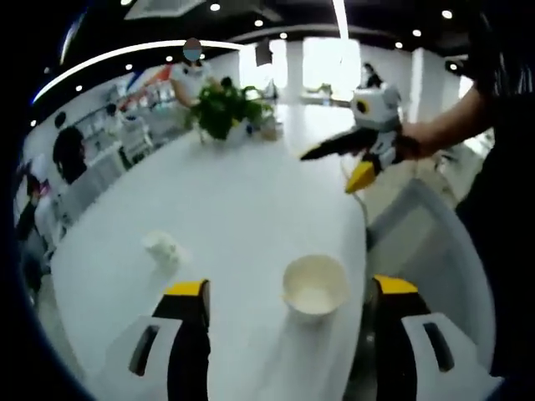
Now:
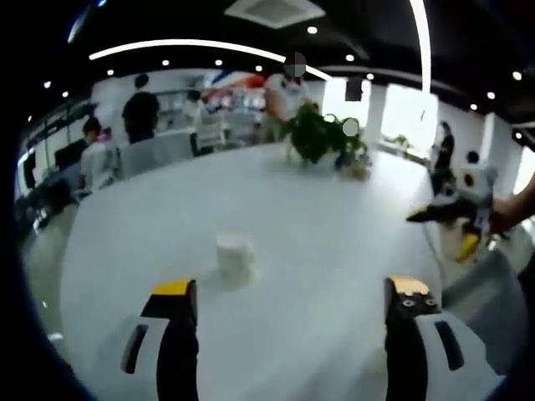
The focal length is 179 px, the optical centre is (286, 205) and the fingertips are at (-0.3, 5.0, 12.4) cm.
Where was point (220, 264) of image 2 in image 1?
[157, 261]
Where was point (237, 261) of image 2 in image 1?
[163, 254]
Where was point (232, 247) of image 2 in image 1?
[155, 245]
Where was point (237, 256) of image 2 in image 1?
[160, 251]
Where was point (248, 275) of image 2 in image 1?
[176, 262]
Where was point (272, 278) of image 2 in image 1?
[202, 257]
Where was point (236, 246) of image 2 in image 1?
[156, 243]
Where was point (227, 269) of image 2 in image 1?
[163, 263]
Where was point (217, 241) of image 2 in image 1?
[145, 244]
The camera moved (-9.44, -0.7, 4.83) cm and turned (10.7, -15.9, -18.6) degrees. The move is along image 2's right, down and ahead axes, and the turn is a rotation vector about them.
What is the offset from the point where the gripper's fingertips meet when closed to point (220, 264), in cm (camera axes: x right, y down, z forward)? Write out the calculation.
In image 1: (157, 261)
Lens distortion: too large to triangulate
Depth ≈ 25.7 cm
Right of the camera ≈ -10.4 cm
Down from the camera ≈ 9.3 cm
Offset = (right, down, depth) - fingertips = (-10.4, 9.3, 25.7) - (-0.3, 5.0, 12.4) = (-10.1, 4.3, 13.3) cm
Between the fingers? no
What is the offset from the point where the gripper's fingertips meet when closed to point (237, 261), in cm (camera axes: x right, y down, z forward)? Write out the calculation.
In image 1: (163, 254)
Lens distortion: too large to triangulate
Depth ≈ 23.9 cm
Right of the camera ≈ -6.9 cm
Down from the camera ≈ 8.0 cm
Offset = (right, down, depth) - fingertips = (-6.9, 8.0, 23.9) - (-0.3, 5.0, 12.4) = (-6.6, 3.0, 11.5) cm
Between the fingers? no
